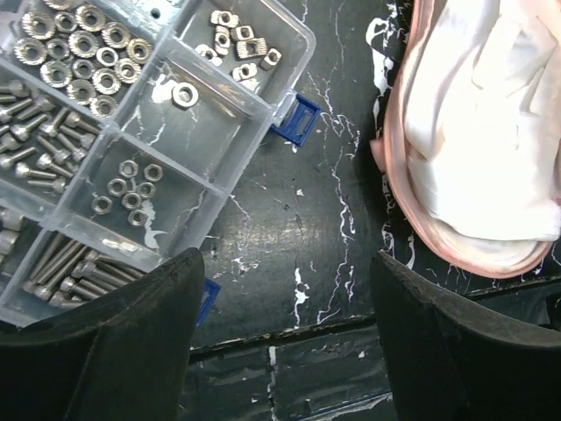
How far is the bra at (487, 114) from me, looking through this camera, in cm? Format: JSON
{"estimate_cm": 25.0}

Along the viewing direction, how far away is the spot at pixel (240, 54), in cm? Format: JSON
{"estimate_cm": 22.4}

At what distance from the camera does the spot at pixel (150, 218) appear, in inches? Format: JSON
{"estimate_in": 8.8}

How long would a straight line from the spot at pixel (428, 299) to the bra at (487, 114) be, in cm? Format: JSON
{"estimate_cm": 20.6}

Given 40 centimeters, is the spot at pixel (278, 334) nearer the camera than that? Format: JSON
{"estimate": true}

